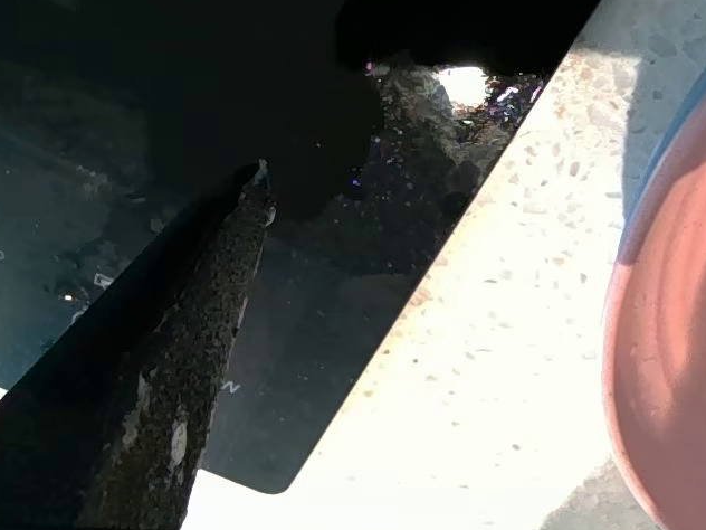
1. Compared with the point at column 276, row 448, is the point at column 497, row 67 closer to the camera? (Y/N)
Y.
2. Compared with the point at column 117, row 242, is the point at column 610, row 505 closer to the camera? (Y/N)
N.
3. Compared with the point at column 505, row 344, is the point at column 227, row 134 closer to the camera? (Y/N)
Y.
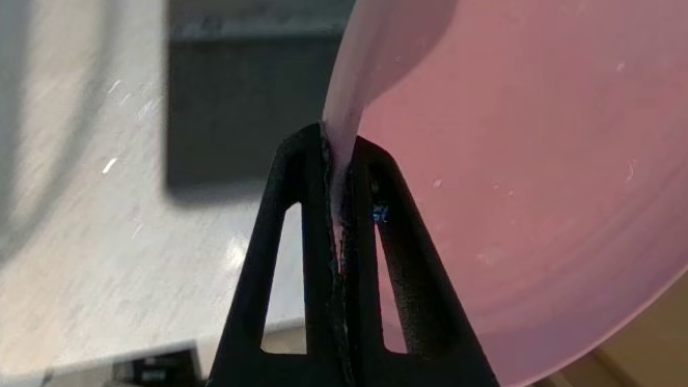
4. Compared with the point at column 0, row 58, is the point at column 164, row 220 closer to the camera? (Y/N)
N.
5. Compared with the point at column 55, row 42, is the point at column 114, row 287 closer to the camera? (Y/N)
N.
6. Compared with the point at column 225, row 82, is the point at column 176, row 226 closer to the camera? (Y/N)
Y.
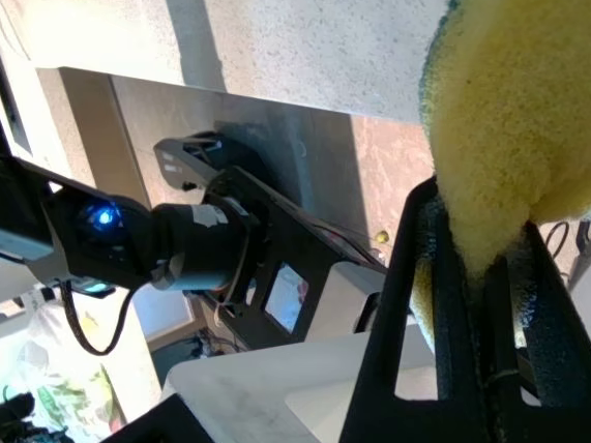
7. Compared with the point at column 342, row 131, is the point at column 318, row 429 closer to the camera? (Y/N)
Y.
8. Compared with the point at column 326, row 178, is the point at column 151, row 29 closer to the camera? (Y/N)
Y.
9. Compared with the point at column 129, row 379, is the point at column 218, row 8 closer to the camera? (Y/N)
Y.
